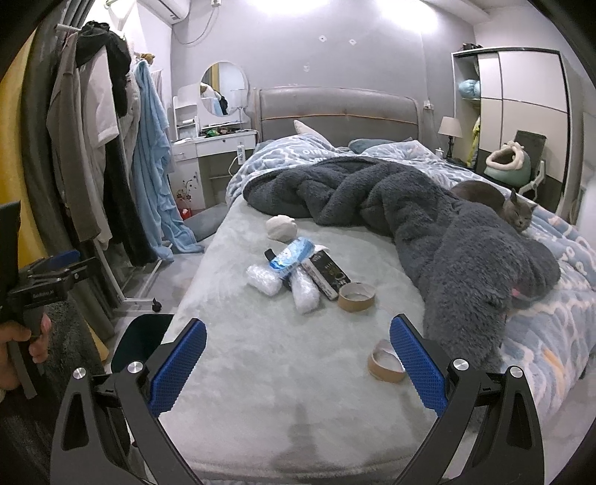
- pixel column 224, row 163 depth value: 186.0 cm
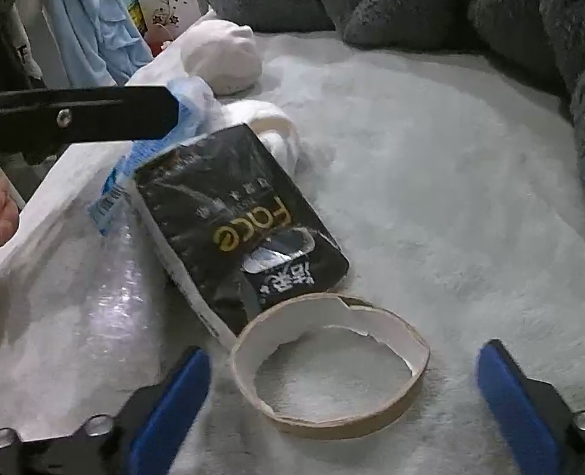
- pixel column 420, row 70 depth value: 25.2 cm
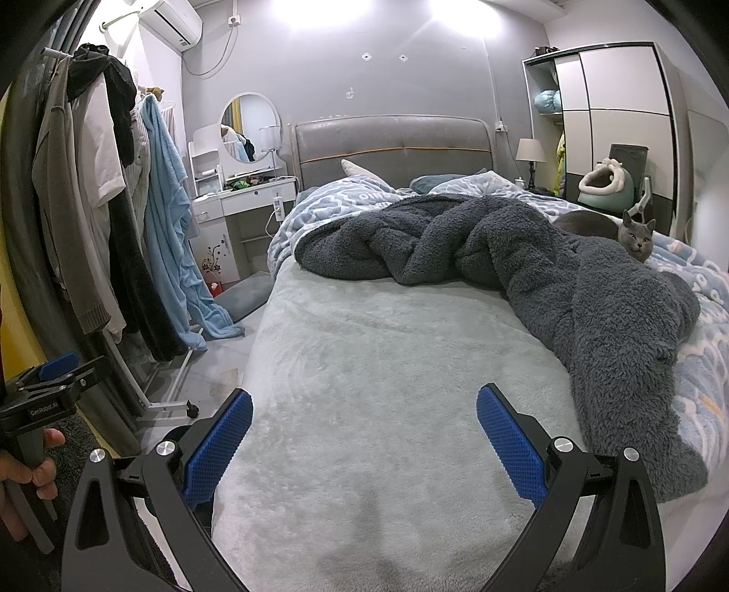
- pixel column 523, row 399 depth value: 24.8 cm
